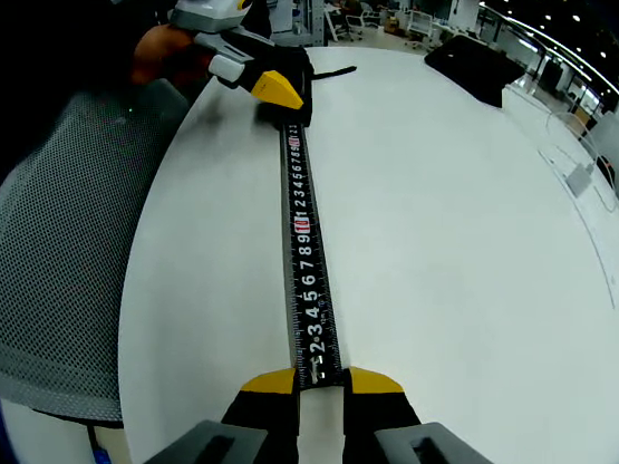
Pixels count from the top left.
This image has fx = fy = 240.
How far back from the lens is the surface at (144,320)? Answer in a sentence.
The camera sees the surface at (144,320) at a depth of 5.4 in.

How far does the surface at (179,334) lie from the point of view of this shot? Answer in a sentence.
Relative to the camera, the surface at (179,334) sits at a depth of 5.2 in.

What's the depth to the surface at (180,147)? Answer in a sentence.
Seen from the camera, the surface at (180,147) lies at a depth of 9.3 in.

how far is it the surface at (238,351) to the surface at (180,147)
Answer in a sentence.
Measured in 3D, the distance from the surface at (238,351) to the surface at (180,147) is 9.1 in.

